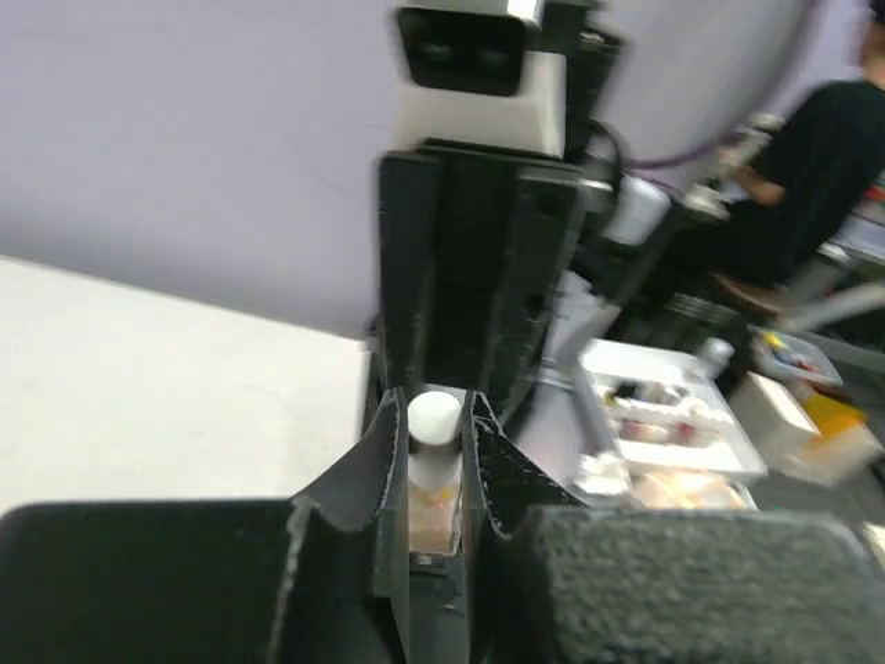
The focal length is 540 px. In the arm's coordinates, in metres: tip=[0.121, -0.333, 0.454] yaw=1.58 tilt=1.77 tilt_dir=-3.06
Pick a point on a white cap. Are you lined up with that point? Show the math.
White cap: at (432, 415)
Spot straight below the gripper: (439, 402)
Error right in the picture ~ -0.002 m
Error up in the picture ~ -0.008 m
Picture right, in the arm's axes = (cos(yaw), sin(yaw)) = (cos(1.58), sin(1.58)) = (-0.009, 1.000)
Picture up, in the arm's axes = (-sin(yaw), cos(yaw)) = (-1.000, -0.009)
Move = error right * picture right + error up * picture up = -0.002 * (-0.009, 1.000) + (-0.008) * (-1.000, -0.009) = (0.008, -0.002) m
Goal = tip + move = (0.121, -0.333) + (0.008, -0.002) = (0.129, -0.335) m
Length of the move = sqrt(0.008**2 + (-0.002)**2) = 0.008 m
Lined up (within 0.02 m)? 0.008 < 0.02, so yes
